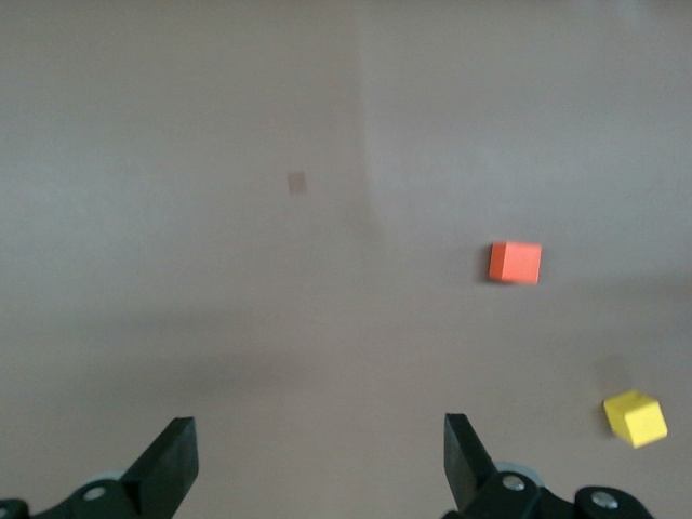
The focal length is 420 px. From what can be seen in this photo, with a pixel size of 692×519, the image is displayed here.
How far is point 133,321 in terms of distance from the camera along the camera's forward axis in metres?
0.575

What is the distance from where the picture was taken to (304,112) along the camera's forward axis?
564 mm

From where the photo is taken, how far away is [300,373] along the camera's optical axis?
0.589m

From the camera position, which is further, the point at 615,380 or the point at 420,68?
the point at 615,380

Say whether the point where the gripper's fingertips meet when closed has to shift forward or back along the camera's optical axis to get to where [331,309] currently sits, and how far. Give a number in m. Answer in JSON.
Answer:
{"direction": "forward", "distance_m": 0.420}

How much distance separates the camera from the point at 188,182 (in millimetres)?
564

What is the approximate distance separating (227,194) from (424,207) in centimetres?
27.0

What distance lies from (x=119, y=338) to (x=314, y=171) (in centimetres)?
35.4

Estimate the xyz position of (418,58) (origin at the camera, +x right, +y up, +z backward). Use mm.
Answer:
(94, 279, -565)

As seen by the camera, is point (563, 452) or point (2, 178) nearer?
point (2, 178)

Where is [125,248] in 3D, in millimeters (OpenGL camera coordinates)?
(-304, 22, -567)

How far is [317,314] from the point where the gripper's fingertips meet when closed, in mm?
421

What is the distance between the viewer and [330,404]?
1.949 feet

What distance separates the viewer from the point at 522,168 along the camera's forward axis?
1.909 feet

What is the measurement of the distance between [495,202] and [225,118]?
38.7 centimetres

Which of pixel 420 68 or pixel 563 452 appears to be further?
pixel 563 452

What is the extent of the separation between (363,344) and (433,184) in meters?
0.243

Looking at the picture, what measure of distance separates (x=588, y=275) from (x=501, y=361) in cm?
17.6

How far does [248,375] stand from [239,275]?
14.2 centimetres

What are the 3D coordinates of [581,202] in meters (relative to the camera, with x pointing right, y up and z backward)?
(0.328, 0.087, -0.589)

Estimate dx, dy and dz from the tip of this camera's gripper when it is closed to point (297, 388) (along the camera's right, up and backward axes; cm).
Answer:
(-6.2, -11.3, -42.6)

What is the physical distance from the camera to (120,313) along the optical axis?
22.56 inches

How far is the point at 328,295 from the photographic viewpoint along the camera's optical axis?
0.583 meters

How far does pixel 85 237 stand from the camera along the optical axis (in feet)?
1.851

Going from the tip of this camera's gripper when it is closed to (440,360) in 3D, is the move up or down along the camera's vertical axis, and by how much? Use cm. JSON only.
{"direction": "down", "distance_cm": 7.5}
